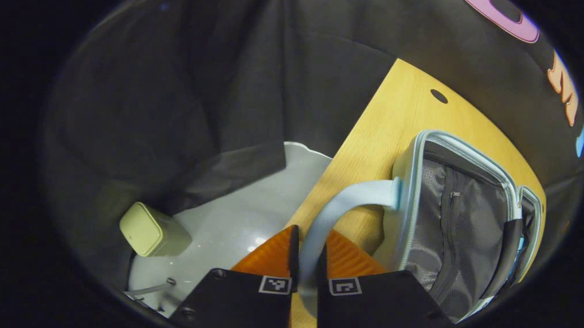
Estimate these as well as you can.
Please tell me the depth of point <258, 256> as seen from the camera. 9.6 centimetres
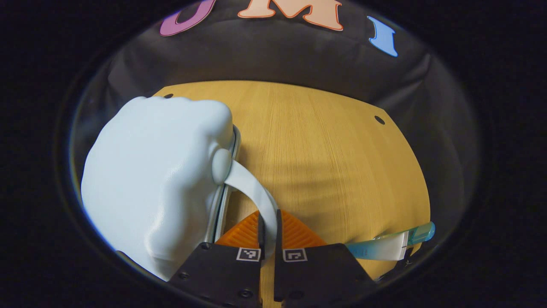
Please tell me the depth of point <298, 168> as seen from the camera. 22.9 centimetres
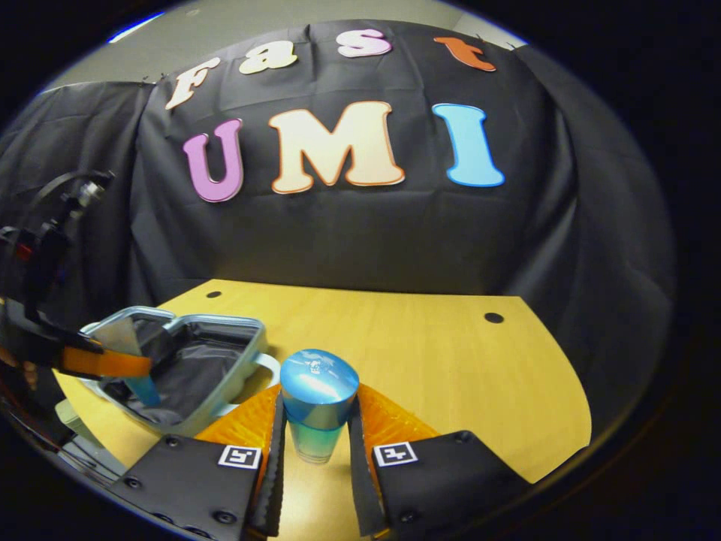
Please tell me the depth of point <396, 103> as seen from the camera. 57.1 centimetres
